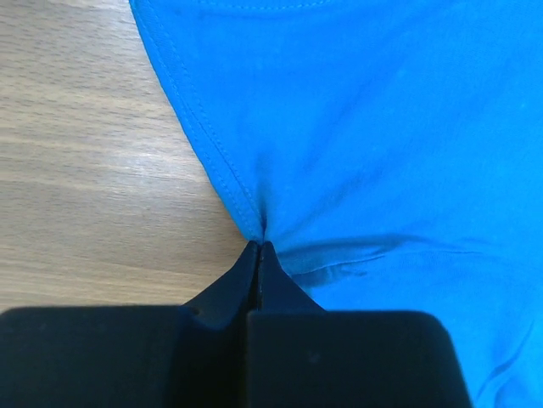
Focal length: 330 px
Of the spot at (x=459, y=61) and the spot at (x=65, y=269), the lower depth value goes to the spot at (x=459, y=61).
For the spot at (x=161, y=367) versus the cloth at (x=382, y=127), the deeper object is the cloth at (x=382, y=127).
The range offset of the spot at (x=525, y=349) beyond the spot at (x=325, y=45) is 6.3cm.
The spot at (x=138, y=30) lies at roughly 11.3cm from the camera.
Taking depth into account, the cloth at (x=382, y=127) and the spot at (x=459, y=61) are 3.6cm apart.
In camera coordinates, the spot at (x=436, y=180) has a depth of 14.1cm.
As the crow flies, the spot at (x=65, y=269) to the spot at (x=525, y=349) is 24.2cm.
